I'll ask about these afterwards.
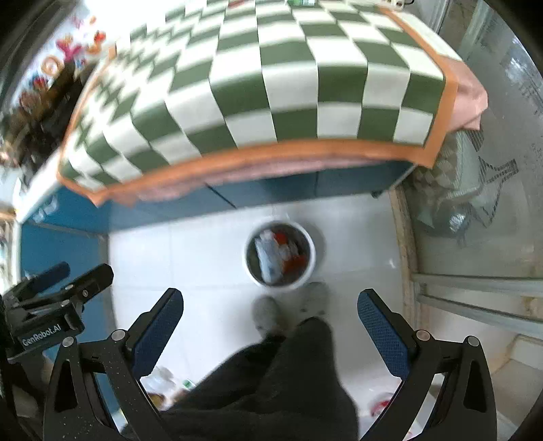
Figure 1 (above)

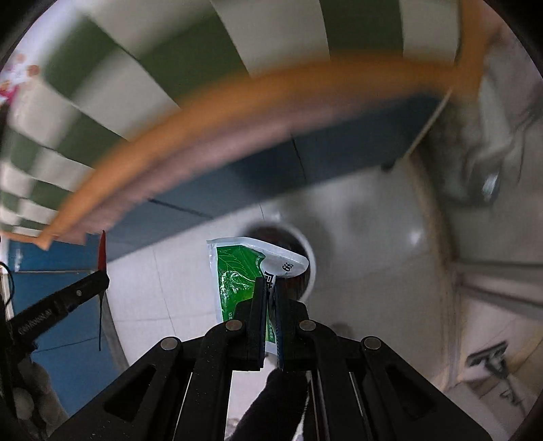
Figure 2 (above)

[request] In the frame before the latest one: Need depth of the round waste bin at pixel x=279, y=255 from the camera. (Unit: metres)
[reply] approx. 0.756 m
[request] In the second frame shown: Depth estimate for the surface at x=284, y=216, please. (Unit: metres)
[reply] approx. 0.787 m
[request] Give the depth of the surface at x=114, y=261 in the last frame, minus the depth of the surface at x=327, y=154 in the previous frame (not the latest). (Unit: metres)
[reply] 0.654 m
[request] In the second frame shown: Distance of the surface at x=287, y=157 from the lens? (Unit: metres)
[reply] approx. 0.437 m
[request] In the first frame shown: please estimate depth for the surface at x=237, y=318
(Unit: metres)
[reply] approx. 0.969 m
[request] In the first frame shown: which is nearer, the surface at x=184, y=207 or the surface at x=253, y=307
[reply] the surface at x=184, y=207
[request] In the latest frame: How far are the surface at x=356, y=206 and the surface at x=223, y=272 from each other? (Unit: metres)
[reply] approx. 0.675 m
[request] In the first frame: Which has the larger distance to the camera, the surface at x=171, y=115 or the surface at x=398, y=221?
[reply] the surface at x=398, y=221
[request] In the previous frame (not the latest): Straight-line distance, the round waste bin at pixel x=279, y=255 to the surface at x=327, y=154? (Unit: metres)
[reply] approx. 0.439 m
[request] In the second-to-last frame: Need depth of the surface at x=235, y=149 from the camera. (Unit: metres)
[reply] approx. 0.386 m
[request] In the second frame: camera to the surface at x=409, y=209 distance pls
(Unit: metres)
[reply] approx. 0.653 m
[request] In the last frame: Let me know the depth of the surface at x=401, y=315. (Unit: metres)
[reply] approx. 0.630 m
